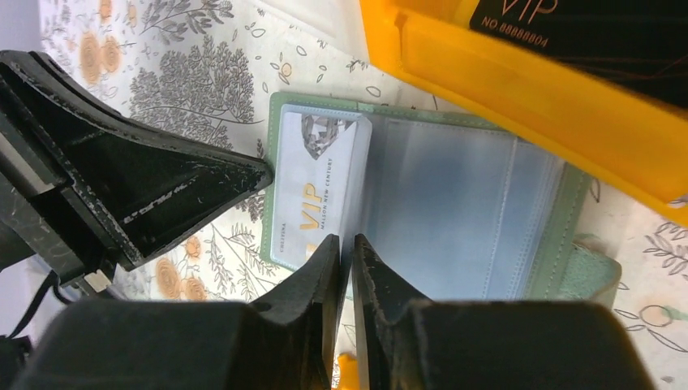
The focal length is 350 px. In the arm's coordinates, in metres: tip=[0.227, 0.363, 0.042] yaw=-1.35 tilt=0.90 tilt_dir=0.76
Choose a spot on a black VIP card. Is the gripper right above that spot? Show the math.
Black VIP card: at (617, 40)
Where the gripper would land: (377, 229)
Error right in the picture ≈ 0.088 m
Error up in the picture ≈ 0.073 m
Picture right, in the arm's axes = (cos(yaw), sin(yaw)) = (cos(-1.35), sin(-1.35)) = (0.219, -0.976)
Picture up, in the arm's axes = (-sin(yaw), cos(yaw)) = (0.976, 0.219)
Move = error right × picture right + error up × picture up = 0.088 × (0.219, -0.976) + 0.073 × (0.976, 0.219) = (0.091, -0.070) m
Goal = tip + move = (0.227, 0.363) + (0.091, -0.070) = (0.318, 0.293) m
Length of the move = √(0.091² + (-0.070)²) = 0.115 m
Lined up (within 0.02 m)? 0.115 ≥ 0.02, so no
